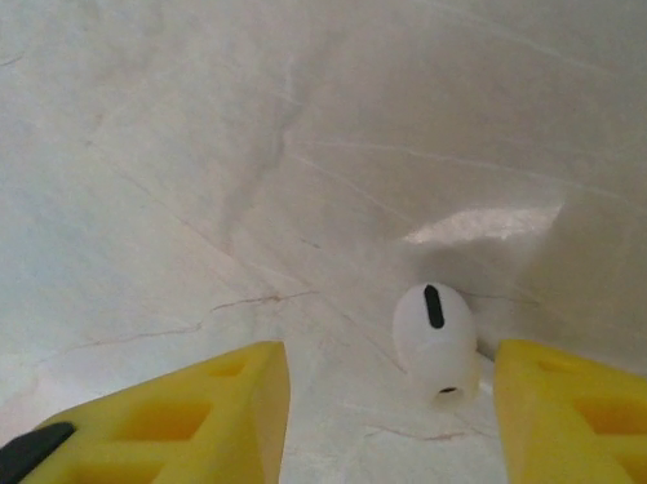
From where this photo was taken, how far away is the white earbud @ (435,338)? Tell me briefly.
9 cm, roughly.
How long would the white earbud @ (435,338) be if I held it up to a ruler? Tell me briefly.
2 cm.
